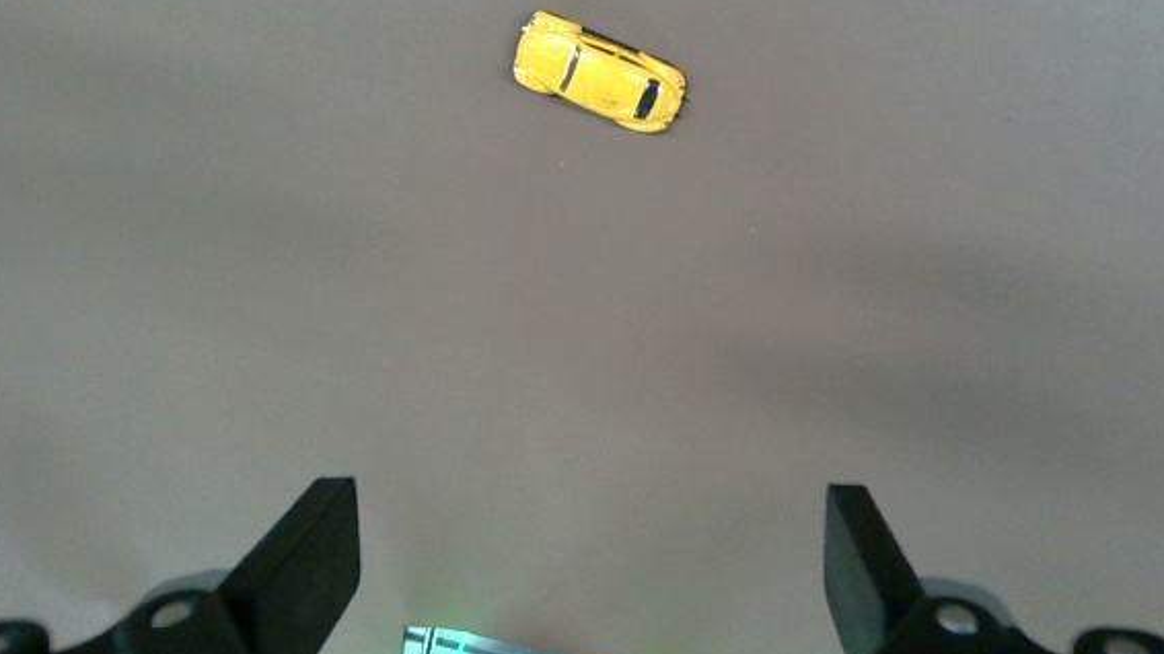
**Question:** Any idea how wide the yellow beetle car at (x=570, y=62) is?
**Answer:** Around 43 mm.

